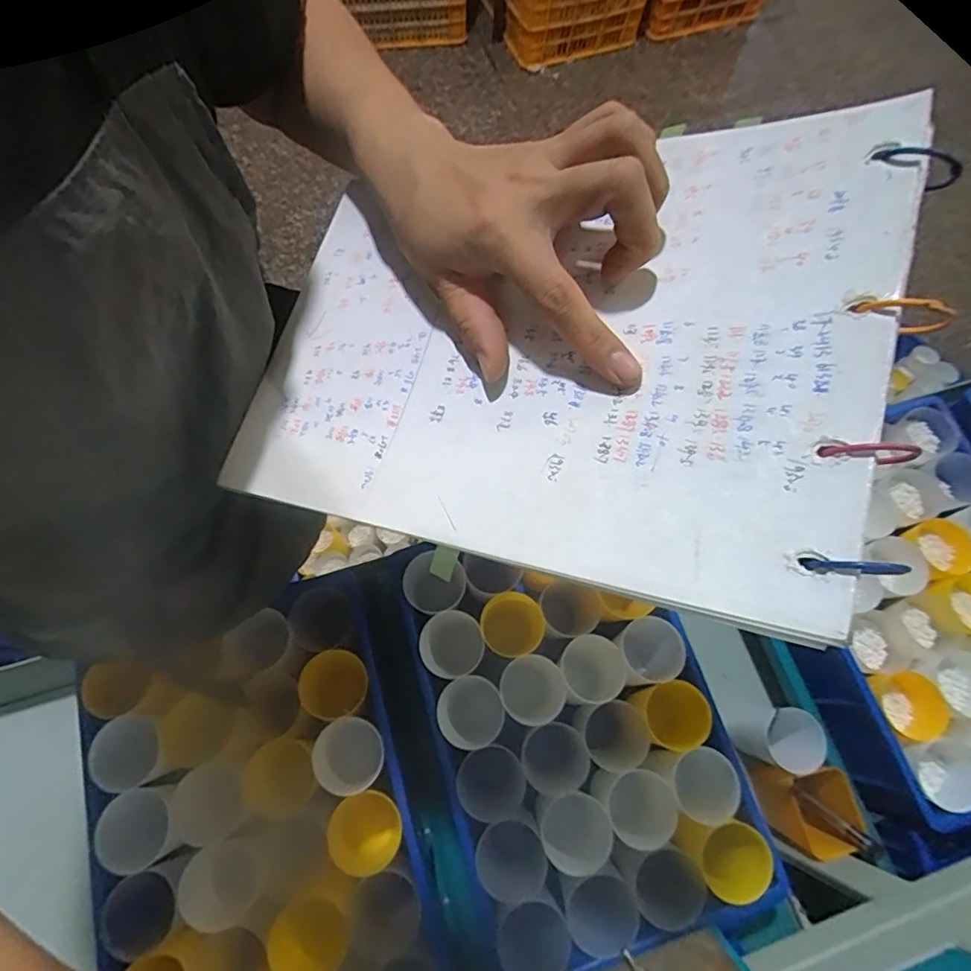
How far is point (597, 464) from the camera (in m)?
0.24
